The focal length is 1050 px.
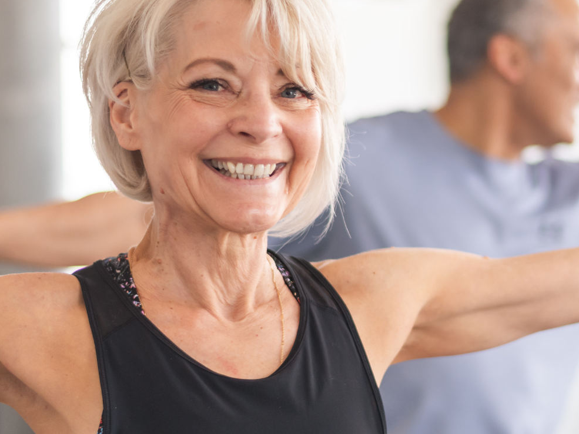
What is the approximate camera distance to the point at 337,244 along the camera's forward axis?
1.70 metres

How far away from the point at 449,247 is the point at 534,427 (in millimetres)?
335

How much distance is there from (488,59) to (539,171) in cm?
23

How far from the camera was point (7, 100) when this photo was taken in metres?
4.70

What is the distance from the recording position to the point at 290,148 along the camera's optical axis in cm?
107

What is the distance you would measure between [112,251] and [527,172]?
0.76 meters

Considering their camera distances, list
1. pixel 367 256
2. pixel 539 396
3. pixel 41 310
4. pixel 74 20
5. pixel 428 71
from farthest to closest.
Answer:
pixel 74 20, pixel 428 71, pixel 539 396, pixel 367 256, pixel 41 310

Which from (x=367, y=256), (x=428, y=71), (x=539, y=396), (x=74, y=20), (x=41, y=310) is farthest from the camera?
(x=74, y=20)

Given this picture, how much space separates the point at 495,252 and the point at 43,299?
94 cm

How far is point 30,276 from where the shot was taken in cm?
104

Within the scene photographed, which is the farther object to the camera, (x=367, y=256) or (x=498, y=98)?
(x=498, y=98)

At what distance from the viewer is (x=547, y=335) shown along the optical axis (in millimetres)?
1749

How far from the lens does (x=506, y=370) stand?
1674mm

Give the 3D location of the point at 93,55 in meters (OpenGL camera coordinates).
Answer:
(-0.20, 0.16, -1.10)

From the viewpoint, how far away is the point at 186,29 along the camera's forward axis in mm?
1045

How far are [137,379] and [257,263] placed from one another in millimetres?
195

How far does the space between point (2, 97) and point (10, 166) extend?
0.30 meters

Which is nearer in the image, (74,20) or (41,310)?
(41,310)

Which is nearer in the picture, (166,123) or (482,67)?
(166,123)

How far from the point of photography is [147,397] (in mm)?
986

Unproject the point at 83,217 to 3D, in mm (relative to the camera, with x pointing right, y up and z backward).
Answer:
(-304, 0, -1607)

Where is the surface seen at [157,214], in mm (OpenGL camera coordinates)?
(-136, 3, -1119)

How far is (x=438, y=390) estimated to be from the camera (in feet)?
5.35
